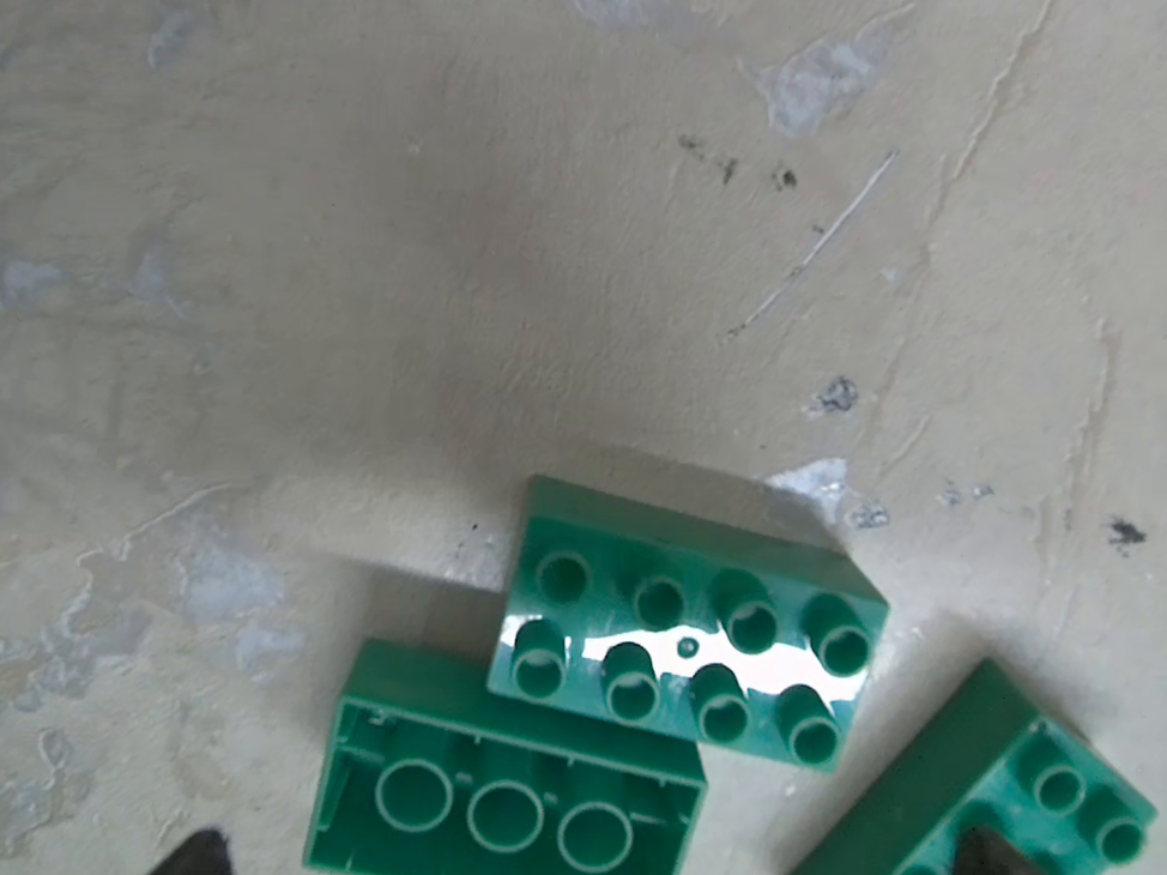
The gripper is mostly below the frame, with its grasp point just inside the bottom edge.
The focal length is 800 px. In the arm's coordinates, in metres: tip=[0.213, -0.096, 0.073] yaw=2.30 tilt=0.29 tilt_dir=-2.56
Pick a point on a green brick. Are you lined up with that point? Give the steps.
Green brick: pixel (503, 816)
Where the gripper would land: (572, 680)
Gap right in the image ≈ -0.012 m
Gap up in the image ≈ -0.025 m
Image right, in the arm's axes = (cos(yaw), sin(yaw)) = (cos(2.30), sin(2.30)) = (-0.666, 0.746)
Image up, in the arm's axes = (-sin(yaw), cos(yaw)) = (-0.746, -0.666)
Move = gap right × image right + gap up × image up = -0.012 × (-0.666, 0.746) + (-0.025) × (-0.746, -0.666) = (0.027, 0.008) m
New position = tip + move = (0.213, -0.096) + (0.027, 0.008) = (0.240, -0.088) m
Distance to move = √(0.027² + 0.008²) = 0.028 m
Lined up (within 0.02 m)? 0.028 ≥ 0.02, so no
